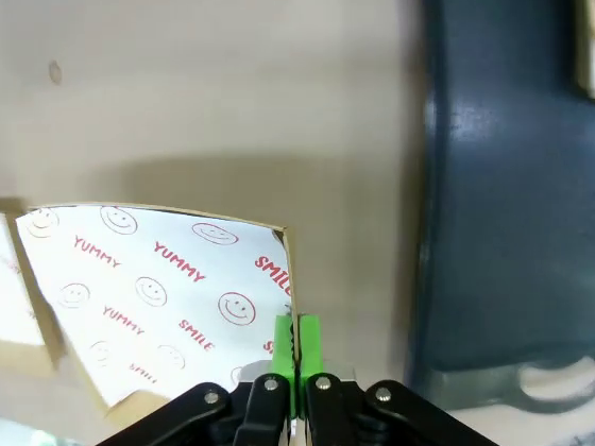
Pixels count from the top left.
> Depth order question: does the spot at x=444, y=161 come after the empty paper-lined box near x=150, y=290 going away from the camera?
Yes.
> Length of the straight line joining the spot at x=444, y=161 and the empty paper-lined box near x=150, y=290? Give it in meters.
Approximately 0.165 m.
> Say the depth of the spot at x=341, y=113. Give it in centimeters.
Approximately 20.3 cm.
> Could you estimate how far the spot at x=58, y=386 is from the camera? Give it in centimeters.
Approximately 29.2 cm.
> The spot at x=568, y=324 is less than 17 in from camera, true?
Yes.
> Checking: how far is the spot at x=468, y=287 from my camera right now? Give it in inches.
Approximately 9.1 in.
